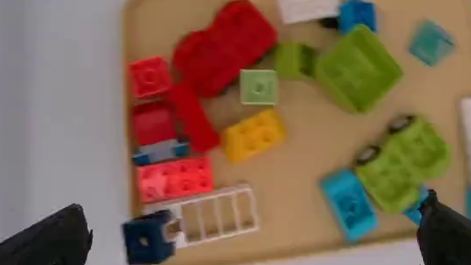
the four-stud yellow brick distance along gripper axis: 20 cm
